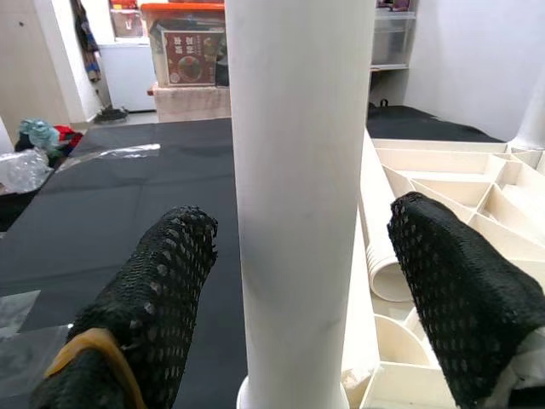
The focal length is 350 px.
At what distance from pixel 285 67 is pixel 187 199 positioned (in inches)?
15.30

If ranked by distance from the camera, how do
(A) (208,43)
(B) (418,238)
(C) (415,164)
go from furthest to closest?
(A) (208,43)
(C) (415,164)
(B) (418,238)

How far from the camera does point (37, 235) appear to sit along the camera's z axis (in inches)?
14.59

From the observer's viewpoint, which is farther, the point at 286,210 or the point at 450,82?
the point at 450,82

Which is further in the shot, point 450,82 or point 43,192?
point 450,82

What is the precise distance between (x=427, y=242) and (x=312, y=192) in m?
0.029

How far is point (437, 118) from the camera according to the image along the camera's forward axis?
79.3 cm

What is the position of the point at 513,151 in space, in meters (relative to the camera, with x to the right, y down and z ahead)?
(0.351, -0.069, 0.500)

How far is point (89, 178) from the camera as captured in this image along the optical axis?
49.5 cm

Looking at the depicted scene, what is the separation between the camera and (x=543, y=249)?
0.943 feet

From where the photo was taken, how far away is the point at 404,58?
0.942 metres

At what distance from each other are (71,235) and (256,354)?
0.336 metres

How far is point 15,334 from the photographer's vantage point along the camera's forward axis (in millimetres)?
255

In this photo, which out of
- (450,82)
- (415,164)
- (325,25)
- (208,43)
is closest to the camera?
(325,25)

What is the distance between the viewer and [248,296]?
101 mm

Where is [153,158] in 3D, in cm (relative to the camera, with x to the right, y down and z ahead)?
(-19.4, -6.5, 56.3)

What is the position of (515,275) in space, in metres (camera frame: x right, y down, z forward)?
(0.043, 0.014, 0.061)

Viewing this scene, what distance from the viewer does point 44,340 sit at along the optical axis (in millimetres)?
250

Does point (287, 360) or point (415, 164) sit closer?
point (287, 360)

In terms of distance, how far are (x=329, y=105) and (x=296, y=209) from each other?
2.5 centimetres

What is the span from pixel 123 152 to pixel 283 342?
0.573 metres

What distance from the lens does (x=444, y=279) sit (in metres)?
0.070

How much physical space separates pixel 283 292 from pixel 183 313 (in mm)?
28
